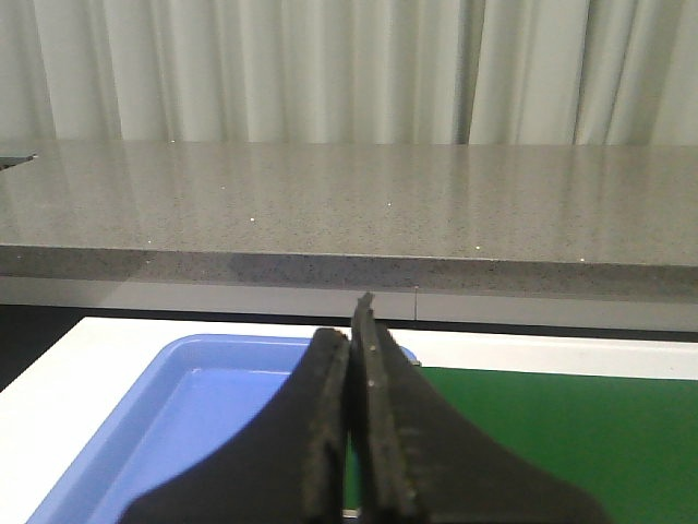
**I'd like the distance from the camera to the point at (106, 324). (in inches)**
The depth is 26.0 in.

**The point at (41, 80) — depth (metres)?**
Estimated at 1.191 m.

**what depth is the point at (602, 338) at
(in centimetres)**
The depth is 60.6 cm.

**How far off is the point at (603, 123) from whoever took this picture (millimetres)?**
About 1095 mm from the camera.

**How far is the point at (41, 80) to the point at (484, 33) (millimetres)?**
About 954 mm, straight-line.

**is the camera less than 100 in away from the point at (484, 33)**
yes

